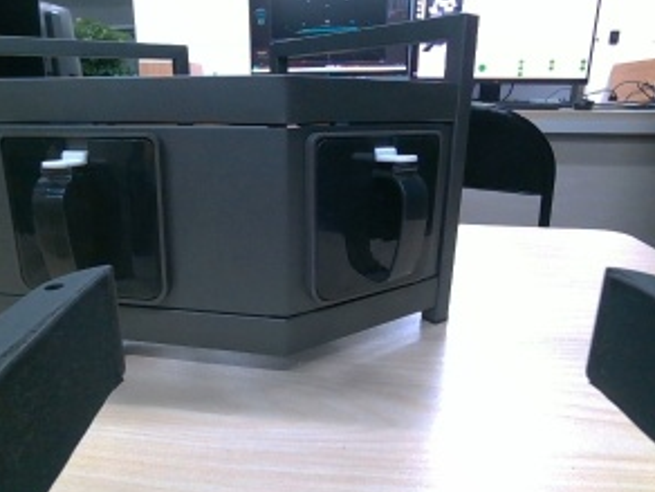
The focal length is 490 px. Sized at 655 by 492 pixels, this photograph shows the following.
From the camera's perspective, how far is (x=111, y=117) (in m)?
0.212

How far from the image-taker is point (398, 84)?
0.765ft

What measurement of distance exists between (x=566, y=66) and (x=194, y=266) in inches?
73.11

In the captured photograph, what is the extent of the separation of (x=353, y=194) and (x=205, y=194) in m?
0.066

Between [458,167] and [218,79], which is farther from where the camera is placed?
[458,167]

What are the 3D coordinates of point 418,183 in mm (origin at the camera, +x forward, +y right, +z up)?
(220, 40, 28)

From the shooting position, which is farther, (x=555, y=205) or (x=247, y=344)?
(x=555, y=205)

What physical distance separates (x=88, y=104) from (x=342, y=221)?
4.88 inches

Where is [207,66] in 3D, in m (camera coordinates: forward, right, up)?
(3.293, -0.817, 1.219)

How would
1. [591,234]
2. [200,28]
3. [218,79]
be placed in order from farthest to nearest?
1. [200,28]
2. [591,234]
3. [218,79]

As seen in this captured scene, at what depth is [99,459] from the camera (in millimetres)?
171

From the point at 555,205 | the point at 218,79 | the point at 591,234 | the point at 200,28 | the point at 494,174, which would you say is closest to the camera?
the point at 218,79

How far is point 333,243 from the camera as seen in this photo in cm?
22.3

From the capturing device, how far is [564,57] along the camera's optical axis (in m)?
1.717

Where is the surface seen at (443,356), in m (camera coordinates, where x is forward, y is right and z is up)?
(0.258, 0.060, -0.058)

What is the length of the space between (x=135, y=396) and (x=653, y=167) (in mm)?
1749

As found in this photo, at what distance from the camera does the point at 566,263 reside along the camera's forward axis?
0.436 m

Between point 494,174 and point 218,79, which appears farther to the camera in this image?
point 494,174

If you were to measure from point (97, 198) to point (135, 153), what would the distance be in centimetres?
2.8

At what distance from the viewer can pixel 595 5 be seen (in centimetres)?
165.4

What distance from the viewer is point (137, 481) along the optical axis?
16.1cm

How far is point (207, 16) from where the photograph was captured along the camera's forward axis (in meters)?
3.146

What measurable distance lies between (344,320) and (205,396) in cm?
7.5
